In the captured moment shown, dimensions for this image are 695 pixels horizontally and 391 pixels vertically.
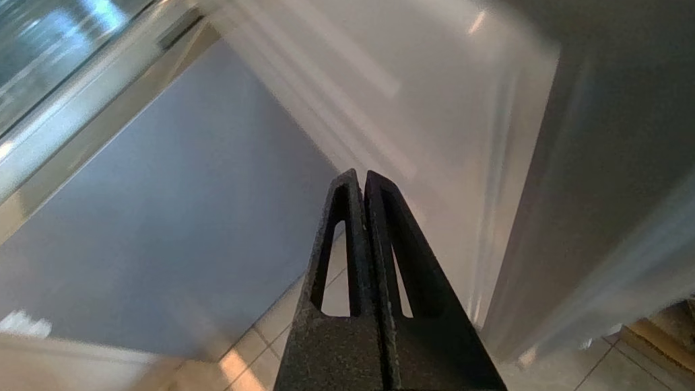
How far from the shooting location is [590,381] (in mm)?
1012

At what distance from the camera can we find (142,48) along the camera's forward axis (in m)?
0.61

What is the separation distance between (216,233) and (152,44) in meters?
0.39

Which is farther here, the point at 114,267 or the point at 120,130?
the point at 114,267

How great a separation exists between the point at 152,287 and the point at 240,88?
0.43 m

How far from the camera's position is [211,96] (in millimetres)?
667

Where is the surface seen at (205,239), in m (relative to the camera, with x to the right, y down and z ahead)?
(-0.287, 0.087, 0.849)

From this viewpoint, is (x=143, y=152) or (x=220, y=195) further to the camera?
(x=220, y=195)

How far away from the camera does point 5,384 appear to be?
2.580ft

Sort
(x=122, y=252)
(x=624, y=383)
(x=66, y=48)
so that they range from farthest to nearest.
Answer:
(x=624, y=383), (x=122, y=252), (x=66, y=48)

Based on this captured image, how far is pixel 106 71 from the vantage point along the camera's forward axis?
58.9 cm

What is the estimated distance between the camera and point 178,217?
0.76 meters

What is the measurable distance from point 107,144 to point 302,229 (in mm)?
575

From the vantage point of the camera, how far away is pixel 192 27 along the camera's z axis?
0.63 meters

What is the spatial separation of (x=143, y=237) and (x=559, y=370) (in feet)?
3.17

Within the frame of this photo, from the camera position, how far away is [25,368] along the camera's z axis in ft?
2.63

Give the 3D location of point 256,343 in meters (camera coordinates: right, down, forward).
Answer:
(-0.263, 0.425, 1.222)

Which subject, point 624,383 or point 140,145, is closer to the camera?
point 140,145

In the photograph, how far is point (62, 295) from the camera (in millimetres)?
675

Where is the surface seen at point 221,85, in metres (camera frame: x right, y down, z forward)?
(-0.198, -0.173, 0.667)

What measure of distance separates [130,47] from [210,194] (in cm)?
28.8

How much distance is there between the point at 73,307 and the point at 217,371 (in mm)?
603

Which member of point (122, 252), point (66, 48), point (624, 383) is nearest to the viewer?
point (66, 48)
